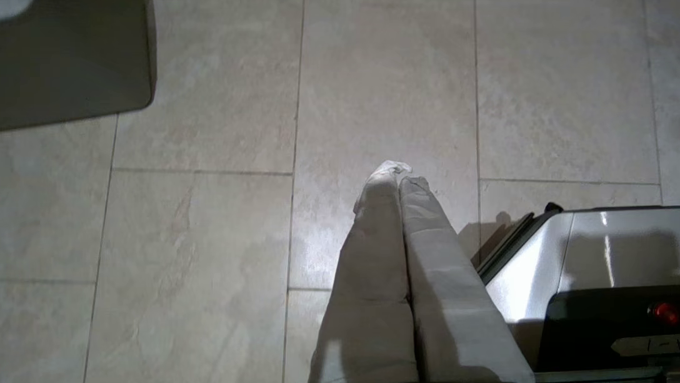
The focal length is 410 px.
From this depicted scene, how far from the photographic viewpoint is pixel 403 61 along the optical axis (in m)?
0.779

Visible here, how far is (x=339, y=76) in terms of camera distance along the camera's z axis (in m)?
0.786

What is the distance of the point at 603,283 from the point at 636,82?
495 millimetres

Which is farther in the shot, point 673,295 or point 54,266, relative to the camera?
point 54,266

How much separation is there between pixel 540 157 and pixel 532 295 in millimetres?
362

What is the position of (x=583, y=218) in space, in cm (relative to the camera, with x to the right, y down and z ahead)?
(28.9, 3.1, 46.5)

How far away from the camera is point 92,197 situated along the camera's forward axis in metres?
0.802

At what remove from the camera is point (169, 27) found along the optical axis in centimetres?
84.2

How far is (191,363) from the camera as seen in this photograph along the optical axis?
737 millimetres

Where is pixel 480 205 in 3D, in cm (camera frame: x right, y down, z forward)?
(25.9, 2.6, 73.1)

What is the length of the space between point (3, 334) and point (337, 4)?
2.934 ft

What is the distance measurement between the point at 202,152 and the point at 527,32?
66.3 centimetres

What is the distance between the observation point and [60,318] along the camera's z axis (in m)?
0.774

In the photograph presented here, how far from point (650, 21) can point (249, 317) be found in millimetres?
941

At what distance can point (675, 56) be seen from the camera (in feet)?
2.435

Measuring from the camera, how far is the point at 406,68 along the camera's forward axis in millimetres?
776

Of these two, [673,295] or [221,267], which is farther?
[221,267]

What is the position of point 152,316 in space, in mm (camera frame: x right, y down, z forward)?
(-346, 232, 756)

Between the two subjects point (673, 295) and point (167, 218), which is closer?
point (673, 295)

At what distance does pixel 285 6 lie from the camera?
82.6cm

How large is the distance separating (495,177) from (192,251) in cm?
57.9
